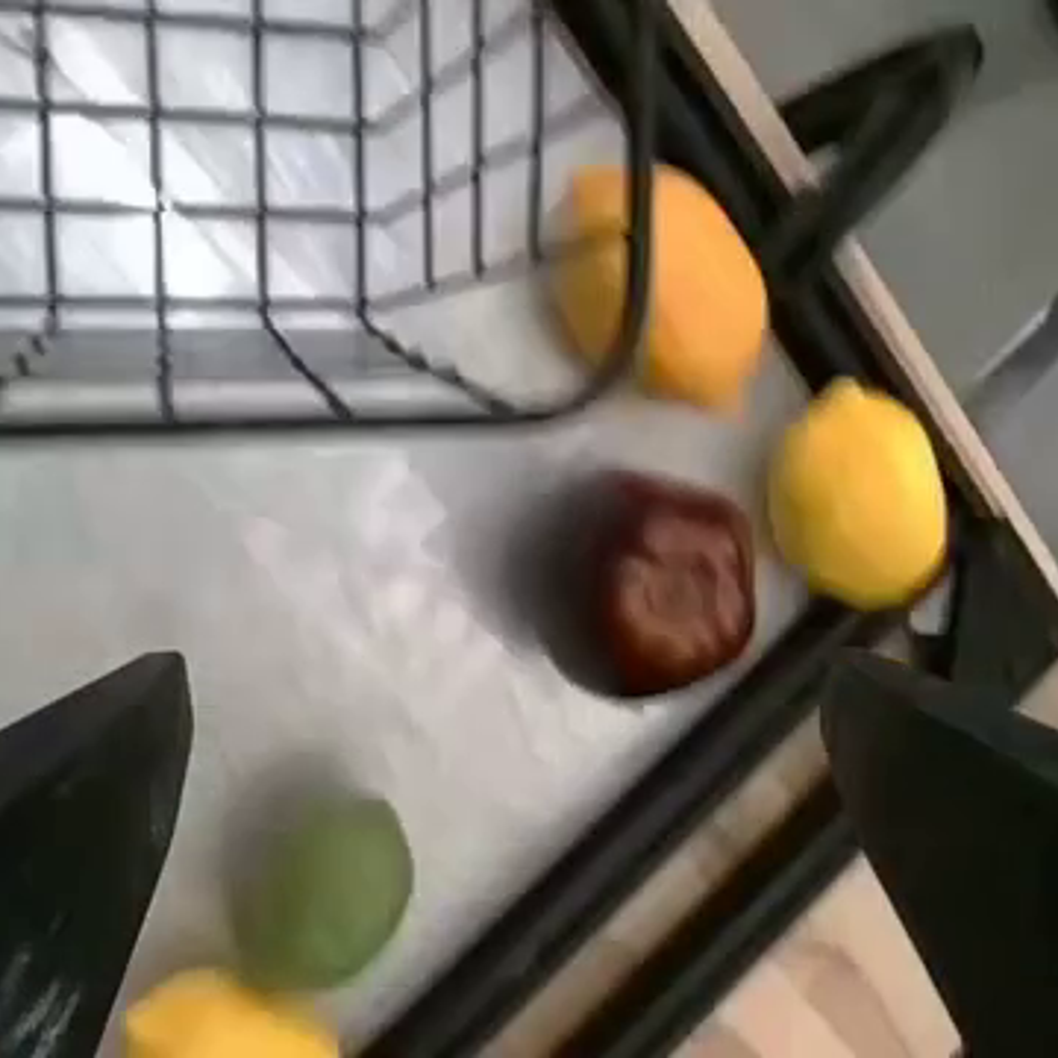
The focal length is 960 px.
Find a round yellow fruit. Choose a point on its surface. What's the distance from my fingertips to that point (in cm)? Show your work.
Where the fingertips would meet: pixel (509, 696), depth ≈ 10.9 cm
Round yellow fruit: pixel (856, 486), depth ≈ 28.0 cm
Forward = object depth − fingertip depth = 28.0 − 10.9 = 17.1 cm
Right of the fingertips ≈ 11.9 cm
Down from the fingertips ≈ -3.2 cm
Distance = √(forward² + right² + down²) = √(17.1² + 11.9² + (-3.2)²) = 21.1 cm
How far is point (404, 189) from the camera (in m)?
0.283
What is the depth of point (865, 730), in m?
0.098
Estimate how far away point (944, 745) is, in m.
0.085
